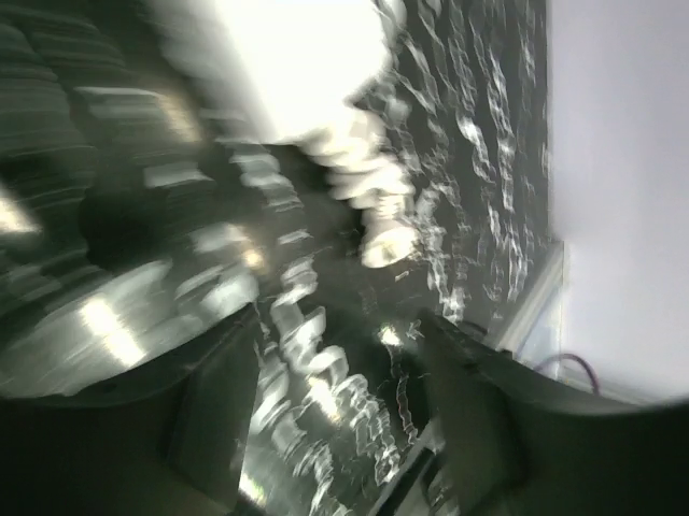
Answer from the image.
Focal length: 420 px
### Which object, the spot at pixel (477, 435) or the spot at pixel (52, 450), has more distance to the camera?
spot at pixel (477, 435)

### Which object, the spot at pixel (451, 441) or the spot at pixel (266, 47), has more distance to the camera?
spot at pixel (266, 47)

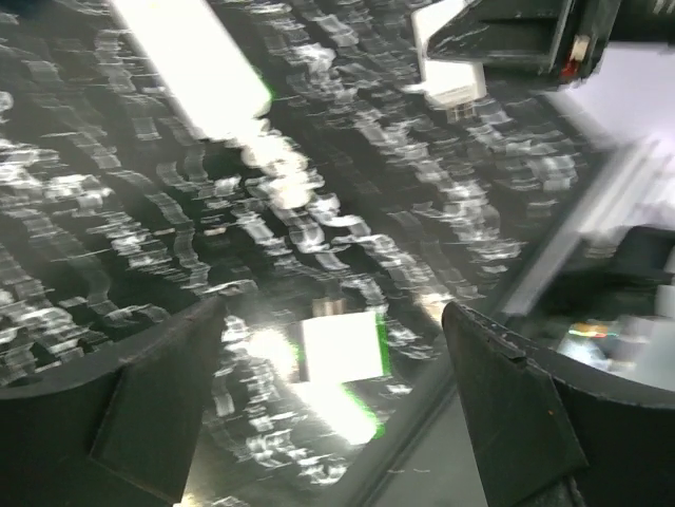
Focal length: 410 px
### Which object, the spot at pixel (592, 117) or the spot at pixel (432, 389), has more distance to the camera?
spot at pixel (592, 117)

### Which object, the spot at pixel (248, 480) or the spot at pixel (526, 248), has more distance to the camera?
spot at pixel (526, 248)

